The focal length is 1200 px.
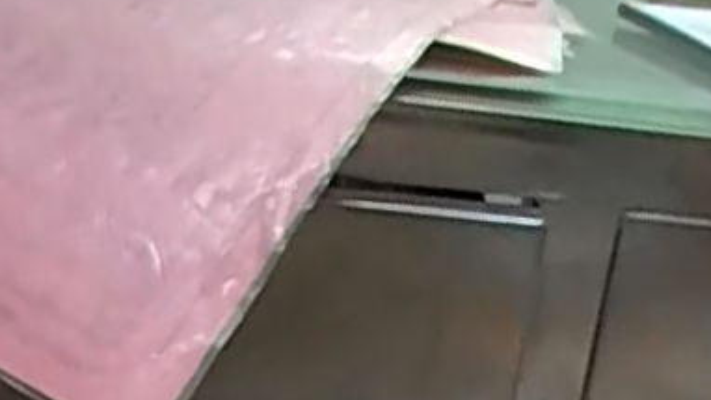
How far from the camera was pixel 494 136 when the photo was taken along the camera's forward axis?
1.351ft

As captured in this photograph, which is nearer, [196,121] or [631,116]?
[196,121]

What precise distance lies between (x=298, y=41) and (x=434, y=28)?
0.180ft

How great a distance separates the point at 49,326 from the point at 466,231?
0.480 feet

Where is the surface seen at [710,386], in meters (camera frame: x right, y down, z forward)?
(0.131, 0.069, 0.438)

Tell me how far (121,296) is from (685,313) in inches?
8.30

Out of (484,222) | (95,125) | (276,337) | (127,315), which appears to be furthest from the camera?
(276,337)

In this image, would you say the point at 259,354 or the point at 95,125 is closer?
the point at 95,125

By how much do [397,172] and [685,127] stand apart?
104 millimetres

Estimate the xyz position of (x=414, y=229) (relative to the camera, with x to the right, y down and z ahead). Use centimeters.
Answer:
(2.0, 1.0, 40.8)

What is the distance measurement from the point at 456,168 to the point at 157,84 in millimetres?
109

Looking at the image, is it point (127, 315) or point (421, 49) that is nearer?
point (127, 315)

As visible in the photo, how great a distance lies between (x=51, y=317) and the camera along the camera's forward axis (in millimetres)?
327

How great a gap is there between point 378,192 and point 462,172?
1.56 inches

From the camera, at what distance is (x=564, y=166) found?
0.430 meters

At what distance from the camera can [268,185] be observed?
358mm

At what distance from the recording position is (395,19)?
0.410m

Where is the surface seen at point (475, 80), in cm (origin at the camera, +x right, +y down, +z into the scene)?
(4.1, -4.1, 41.2)

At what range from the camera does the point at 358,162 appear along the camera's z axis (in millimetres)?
385

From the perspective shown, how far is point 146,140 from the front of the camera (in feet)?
1.172

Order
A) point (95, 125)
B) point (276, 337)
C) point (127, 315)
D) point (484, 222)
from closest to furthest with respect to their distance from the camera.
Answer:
point (127, 315) → point (95, 125) → point (484, 222) → point (276, 337)

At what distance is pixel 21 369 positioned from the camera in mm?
322

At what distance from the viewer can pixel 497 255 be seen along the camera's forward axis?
16.20 inches
